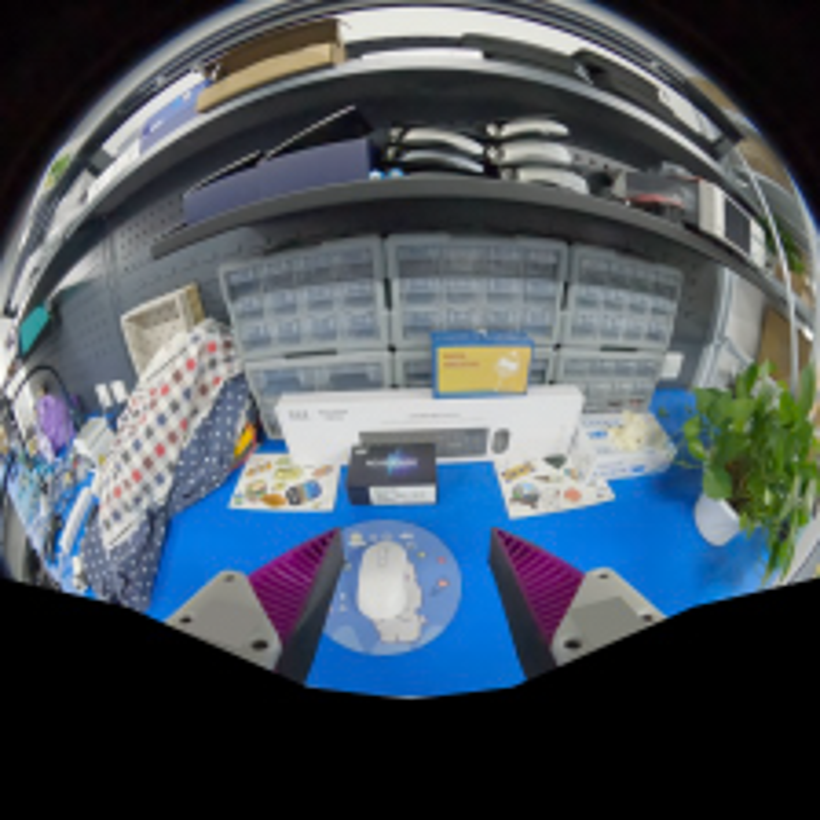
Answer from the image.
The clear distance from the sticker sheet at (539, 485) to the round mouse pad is 11.9 cm.
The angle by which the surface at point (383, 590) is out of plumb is 82 degrees.
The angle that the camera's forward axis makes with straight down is 54 degrees.
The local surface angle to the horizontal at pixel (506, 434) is 89 degrees.
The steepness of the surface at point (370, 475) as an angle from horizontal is 3 degrees.
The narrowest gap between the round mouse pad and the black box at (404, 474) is 3.3 cm.
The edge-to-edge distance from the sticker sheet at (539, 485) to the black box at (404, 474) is 10.9 cm.
